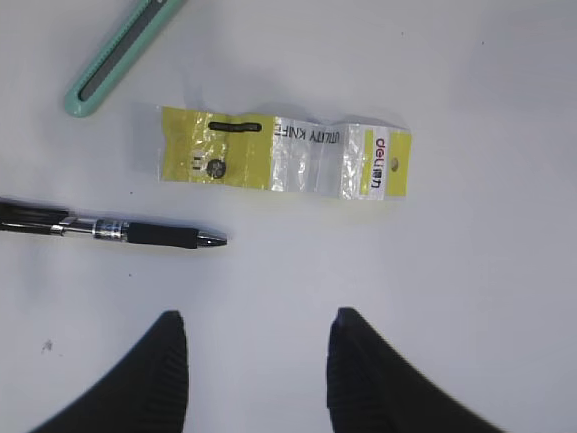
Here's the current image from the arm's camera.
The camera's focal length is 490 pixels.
(1) In the image from the wrist camera, what shift lines the gripper up on the teal knife located at x=120, y=54, in meters?
Solution: About 0.067 metres left and 0.046 metres up.
(2) So is the pen located at x=7, y=215 left of the fingers, or right of them?
Solution: Going by the photo, left.
(3) What advance is still needed to bring the fingertips level with the teal knife located at x=120, y=54, in meters?
Solution: It's 0.176 metres.
